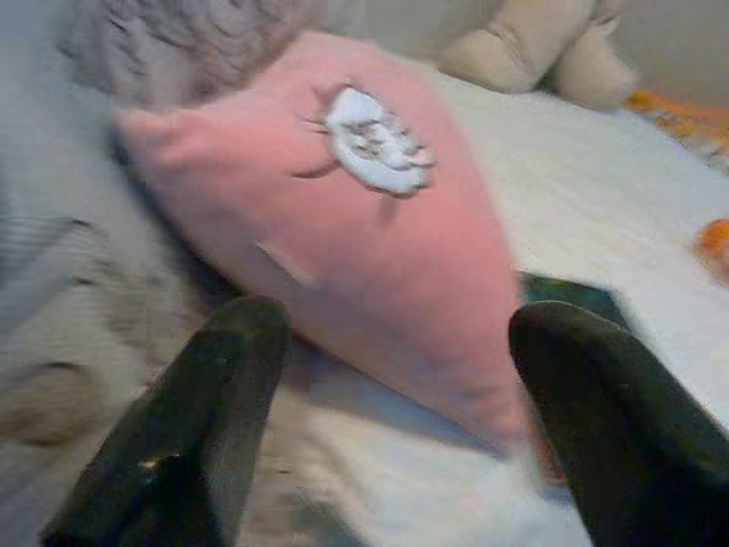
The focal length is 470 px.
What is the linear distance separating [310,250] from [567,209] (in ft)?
1.747

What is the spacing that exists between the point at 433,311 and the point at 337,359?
0.328ft

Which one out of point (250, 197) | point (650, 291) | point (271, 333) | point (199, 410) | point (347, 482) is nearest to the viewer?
point (199, 410)

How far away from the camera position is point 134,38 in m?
0.206

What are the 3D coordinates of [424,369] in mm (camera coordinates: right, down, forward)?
(31, 54, 270)

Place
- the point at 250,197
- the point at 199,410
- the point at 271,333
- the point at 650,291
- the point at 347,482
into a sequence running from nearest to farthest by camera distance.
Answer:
1. the point at 199,410
2. the point at 271,333
3. the point at 250,197
4. the point at 347,482
5. the point at 650,291

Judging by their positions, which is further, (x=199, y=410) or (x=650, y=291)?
(x=650, y=291)

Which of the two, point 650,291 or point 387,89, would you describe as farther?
point 650,291

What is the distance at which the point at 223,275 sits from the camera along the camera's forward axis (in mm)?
246

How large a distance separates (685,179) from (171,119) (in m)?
0.957

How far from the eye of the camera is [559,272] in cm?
51.3

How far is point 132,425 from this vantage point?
0.199 ft

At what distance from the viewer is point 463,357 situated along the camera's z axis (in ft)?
0.893

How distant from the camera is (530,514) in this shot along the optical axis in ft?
0.998

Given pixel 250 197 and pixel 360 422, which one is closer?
pixel 250 197

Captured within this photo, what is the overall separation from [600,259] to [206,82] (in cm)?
47.8

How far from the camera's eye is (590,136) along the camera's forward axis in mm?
951

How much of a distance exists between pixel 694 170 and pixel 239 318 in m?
1.085

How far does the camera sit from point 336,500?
27.0 centimetres

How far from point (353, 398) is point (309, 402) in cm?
3.0

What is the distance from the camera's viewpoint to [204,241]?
0.734 feet

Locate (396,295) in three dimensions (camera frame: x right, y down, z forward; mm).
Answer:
(13, 11, 244)

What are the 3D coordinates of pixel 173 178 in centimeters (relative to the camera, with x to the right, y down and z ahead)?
(-8.6, -4.2, 20.2)
